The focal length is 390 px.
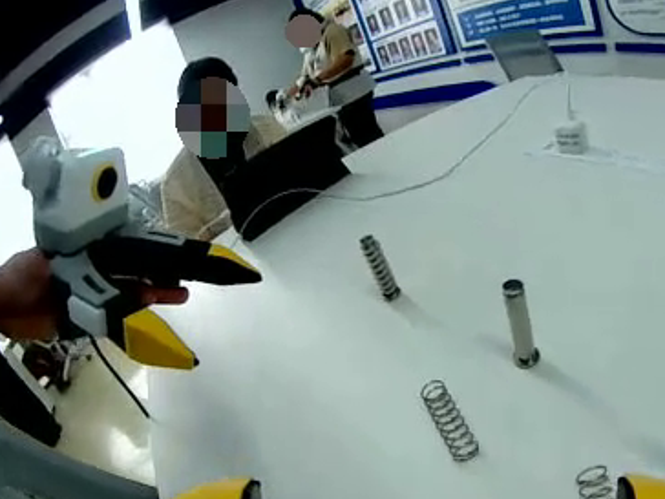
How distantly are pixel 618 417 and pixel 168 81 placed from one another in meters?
4.823

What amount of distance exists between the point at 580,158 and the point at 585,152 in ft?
0.068

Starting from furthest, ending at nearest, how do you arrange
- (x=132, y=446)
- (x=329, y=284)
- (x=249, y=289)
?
(x=132, y=446), (x=249, y=289), (x=329, y=284)

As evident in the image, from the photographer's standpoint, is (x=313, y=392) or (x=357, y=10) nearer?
(x=313, y=392)

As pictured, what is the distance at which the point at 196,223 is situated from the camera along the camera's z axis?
97.4 centimetres

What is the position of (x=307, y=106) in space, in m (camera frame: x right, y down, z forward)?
(-0.211, -0.968, 2.516)

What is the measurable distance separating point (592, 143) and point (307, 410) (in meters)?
0.481

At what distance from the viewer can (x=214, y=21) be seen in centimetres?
396.6

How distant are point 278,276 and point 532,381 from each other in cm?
33.2

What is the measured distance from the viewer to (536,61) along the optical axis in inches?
66.50

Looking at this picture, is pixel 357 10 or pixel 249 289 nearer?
pixel 249 289

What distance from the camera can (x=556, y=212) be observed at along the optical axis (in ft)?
1.042

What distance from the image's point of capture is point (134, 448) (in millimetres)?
1654

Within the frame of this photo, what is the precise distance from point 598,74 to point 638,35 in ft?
1.277

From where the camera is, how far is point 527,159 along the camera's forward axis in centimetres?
45.1

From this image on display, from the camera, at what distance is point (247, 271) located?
0.293 metres

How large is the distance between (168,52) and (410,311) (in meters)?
4.757

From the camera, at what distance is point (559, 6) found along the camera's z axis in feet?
5.407

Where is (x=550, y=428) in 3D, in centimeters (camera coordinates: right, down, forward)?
(10.7, 9.1, 15.6)

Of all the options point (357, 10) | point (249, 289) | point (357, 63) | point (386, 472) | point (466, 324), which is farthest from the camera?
point (357, 10)

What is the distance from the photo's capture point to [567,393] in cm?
16.7

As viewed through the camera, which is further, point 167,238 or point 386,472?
point 167,238

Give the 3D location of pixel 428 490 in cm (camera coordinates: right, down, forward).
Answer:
(4.2, 12.1, 16.2)
